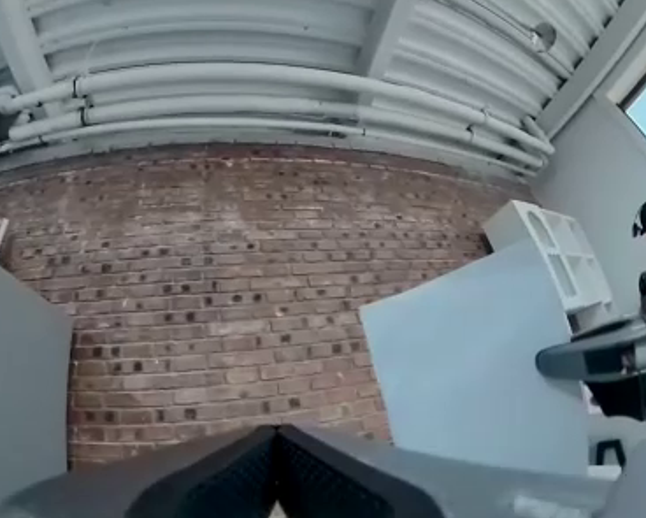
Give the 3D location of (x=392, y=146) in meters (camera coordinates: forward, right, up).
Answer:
(1.723, 0.468, 0.737)

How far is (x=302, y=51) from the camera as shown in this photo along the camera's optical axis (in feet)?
4.56

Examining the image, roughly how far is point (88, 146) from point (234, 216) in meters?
1.07

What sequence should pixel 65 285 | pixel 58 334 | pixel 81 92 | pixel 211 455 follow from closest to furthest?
pixel 211 455 → pixel 58 334 → pixel 65 285 → pixel 81 92

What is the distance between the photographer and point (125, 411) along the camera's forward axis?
0.63 meters

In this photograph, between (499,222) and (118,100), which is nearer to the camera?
(118,100)

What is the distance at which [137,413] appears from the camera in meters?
0.64

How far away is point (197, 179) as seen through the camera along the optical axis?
1.20 m

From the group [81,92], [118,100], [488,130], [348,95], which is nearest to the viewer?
[81,92]

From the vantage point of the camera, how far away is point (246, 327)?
91.2 cm

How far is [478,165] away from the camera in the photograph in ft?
6.56

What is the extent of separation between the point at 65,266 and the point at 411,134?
2.00 m

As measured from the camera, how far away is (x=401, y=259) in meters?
1.30

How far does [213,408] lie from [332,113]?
4.873 feet

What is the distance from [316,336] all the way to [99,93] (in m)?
1.55

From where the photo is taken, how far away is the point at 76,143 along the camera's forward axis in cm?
112.8

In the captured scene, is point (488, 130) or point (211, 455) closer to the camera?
point (211, 455)

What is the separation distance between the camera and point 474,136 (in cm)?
171.1

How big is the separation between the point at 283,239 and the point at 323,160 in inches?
25.02

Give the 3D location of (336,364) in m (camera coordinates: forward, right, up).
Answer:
(0.945, 0.058, -0.389)

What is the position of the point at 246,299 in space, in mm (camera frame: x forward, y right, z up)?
(966, -288, -153)

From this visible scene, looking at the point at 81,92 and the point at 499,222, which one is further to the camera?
the point at 499,222

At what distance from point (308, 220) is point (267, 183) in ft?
0.96
